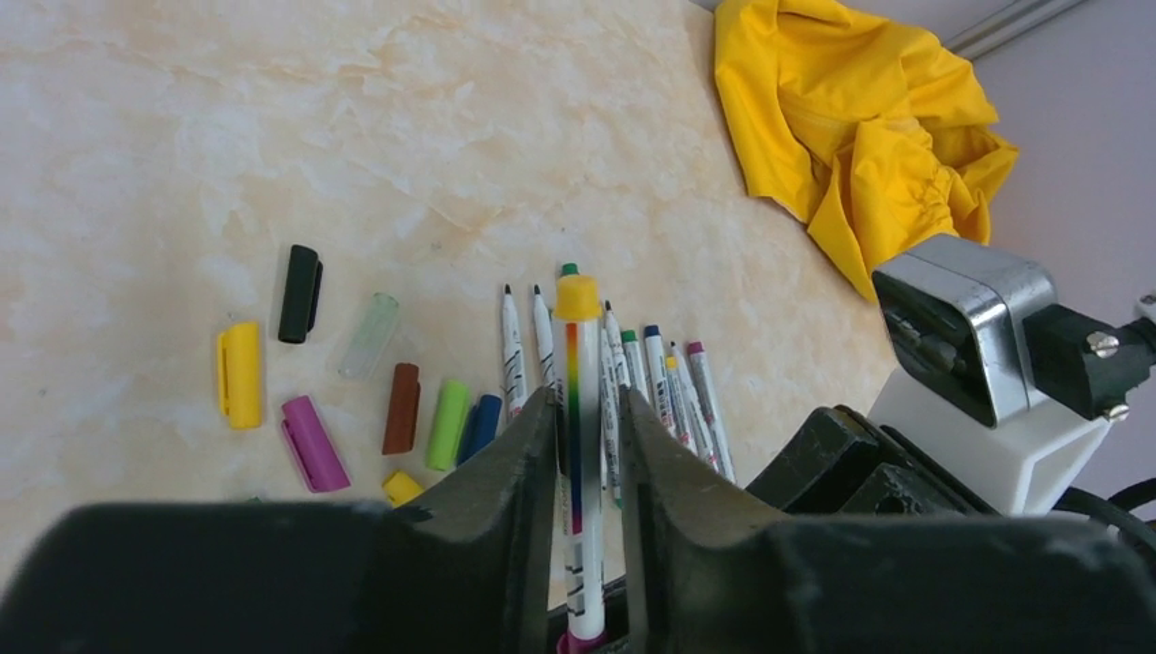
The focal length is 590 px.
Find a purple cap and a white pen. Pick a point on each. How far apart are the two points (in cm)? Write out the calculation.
Purple cap: pixel (307, 436), depth ≈ 23.7 cm
White pen: pixel (511, 334), depth ≈ 31.3 cm
Gap in the image plane ≈ 8.3 cm
Depth gap = 31.3 - 23.7 = 7.6 cm
Straight-line distance = √(gap in the image plane² + depth gap²) = √(8.3² + 7.6²) = 11.3 cm
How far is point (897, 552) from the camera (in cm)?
3.3
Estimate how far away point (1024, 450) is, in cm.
14.4
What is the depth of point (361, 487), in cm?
25.3
